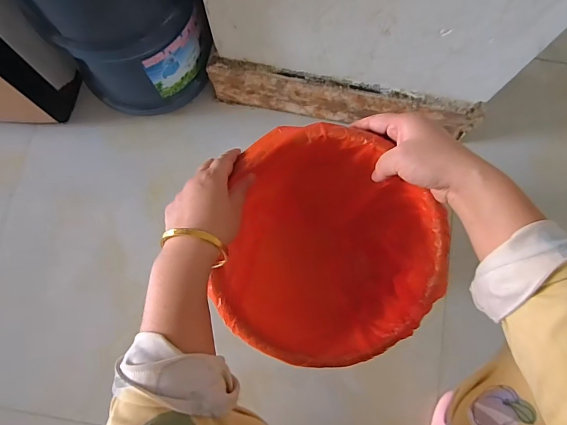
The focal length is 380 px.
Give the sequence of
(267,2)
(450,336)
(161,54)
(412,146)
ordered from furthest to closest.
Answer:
1. (450,336)
2. (161,54)
3. (267,2)
4. (412,146)

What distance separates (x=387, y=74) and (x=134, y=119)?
46.7 cm

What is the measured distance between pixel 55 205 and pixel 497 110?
0.93 m

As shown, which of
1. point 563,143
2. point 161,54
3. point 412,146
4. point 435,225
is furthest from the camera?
point 563,143

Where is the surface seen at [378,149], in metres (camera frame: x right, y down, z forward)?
(0.095, -0.063, 0.382)

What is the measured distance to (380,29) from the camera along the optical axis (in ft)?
1.68

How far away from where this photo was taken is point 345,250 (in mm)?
560

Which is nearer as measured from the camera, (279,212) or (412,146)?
(412,146)

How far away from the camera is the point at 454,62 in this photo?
21.67 inches

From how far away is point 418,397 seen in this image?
628mm

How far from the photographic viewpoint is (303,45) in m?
0.57

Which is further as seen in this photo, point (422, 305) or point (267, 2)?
point (267, 2)

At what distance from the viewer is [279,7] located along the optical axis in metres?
0.51

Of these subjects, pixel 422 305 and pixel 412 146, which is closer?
pixel 412 146

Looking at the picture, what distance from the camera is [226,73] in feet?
2.13

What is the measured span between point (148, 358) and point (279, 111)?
1.802 ft

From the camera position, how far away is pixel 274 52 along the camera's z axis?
60.3cm

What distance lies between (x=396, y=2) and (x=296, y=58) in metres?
0.19

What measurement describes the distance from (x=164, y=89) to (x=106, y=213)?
0.824 ft

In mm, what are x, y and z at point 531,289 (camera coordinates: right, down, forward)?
(184, 57, 284)

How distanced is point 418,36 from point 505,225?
0.32 meters

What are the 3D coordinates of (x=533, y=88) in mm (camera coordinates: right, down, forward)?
(519, -258, 791)

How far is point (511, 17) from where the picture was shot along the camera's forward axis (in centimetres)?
44.6
